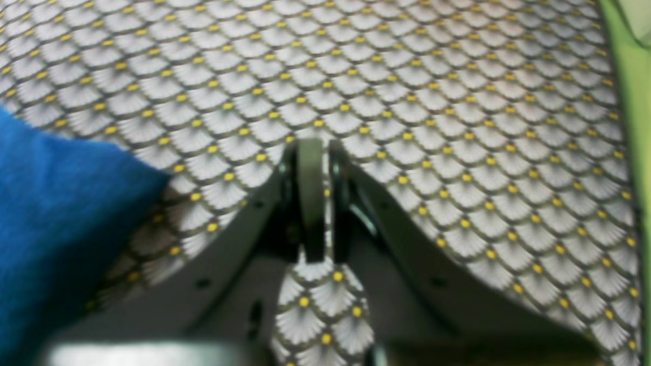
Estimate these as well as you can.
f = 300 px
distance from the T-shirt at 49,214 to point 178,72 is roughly 14.0 cm
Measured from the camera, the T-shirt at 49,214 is 17.8 cm away.
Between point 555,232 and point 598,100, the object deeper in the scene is point 598,100.
